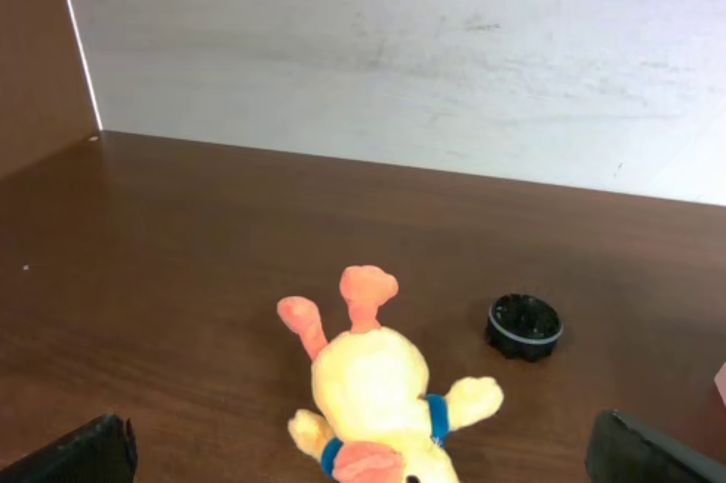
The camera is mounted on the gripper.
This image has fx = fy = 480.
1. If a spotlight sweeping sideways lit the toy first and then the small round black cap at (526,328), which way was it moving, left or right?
right
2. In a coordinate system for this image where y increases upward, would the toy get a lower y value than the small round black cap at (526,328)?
yes
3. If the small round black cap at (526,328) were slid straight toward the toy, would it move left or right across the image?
left
